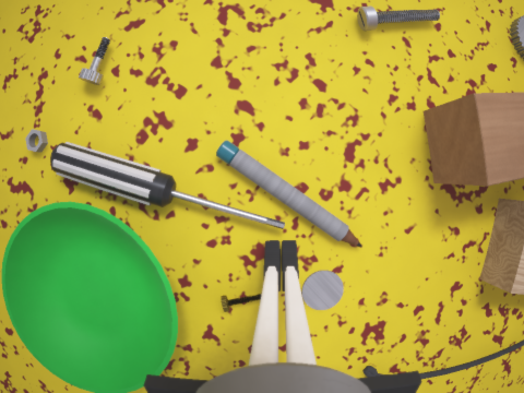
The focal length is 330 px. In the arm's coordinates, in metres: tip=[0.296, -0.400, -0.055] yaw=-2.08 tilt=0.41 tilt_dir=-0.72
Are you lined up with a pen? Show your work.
Pen: pixel (285, 192)
Spot straight below the gripper: (280, 248)
Offset right in the picture ≈ 0.002 m
Offset up in the picture ≈ 0.032 m
Picture right, in the arm's axes = (cos(yaw), sin(yaw)) = (cos(-2.08), sin(-2.08)) = (-0.487, -0.873)
Picture up, in the arm's axes = (-sin(yaw), cos(yaw)) = (0.873, -0.487)
Move = offset right × picture right + offset up × picture up = 0.002 × (-0.487, -0.873) + 0.032 × (0.873, -0.487) = (0.027, -0.017) m
New position = tip + move = (0.296, -0.400) + (0.027, -0.017) = (0.323, -0.417) m
Distance to move = √(0.027² + (-0.017)²) = 0.032 m
Lined up (within 0.02 m)? 0.032 ≥ 0.02, so no
